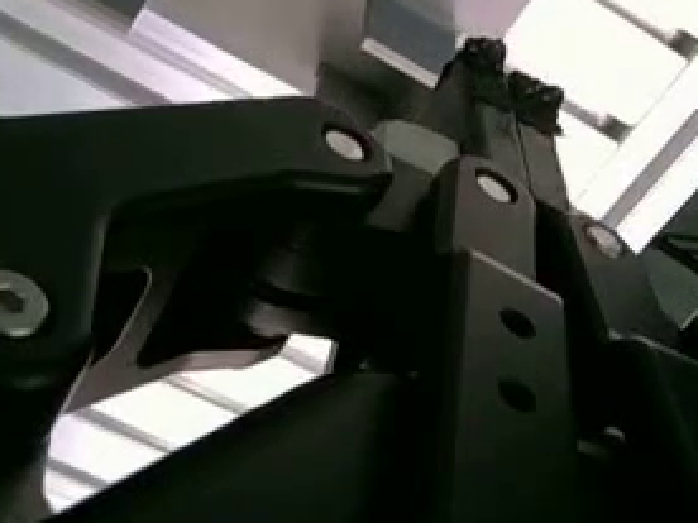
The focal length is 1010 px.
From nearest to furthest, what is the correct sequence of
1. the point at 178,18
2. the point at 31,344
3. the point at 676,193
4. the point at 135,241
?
the point at 31,344 < the point at 135,241 < the point at 178,18 < the point at 676,193

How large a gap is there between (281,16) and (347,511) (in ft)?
0.91

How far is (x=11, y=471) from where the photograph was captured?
77mm

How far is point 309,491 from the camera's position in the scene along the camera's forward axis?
0.08m

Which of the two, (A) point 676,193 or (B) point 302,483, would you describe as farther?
(A) point 676,193

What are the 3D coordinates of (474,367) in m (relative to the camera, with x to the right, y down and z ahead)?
(0.011, 0.009, 0.084)

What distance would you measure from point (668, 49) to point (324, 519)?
0.30 m

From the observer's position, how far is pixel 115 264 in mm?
95

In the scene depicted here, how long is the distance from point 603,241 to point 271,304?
0.04 metres

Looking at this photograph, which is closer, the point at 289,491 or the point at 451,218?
the point at 289,491

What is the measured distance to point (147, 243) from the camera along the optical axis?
0.10 metres

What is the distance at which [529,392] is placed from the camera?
0.281 feet

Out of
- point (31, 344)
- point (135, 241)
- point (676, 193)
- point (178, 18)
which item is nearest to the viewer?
point (31, 344)

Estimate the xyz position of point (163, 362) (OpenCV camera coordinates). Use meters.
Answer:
(-0.020, 0.011, 0.111)

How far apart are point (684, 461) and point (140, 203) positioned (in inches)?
2.08

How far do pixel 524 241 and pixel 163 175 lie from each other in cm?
4.2

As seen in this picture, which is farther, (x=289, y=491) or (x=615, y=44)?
(x=615, y=44)

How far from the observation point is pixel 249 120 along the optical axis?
110 millimetres

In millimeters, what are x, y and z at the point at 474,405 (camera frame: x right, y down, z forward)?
(10, 11, 80)

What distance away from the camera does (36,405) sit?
7.3 cm

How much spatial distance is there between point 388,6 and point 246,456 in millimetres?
264

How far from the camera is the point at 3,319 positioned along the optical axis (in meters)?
0.07

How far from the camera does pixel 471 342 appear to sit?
0.09 m
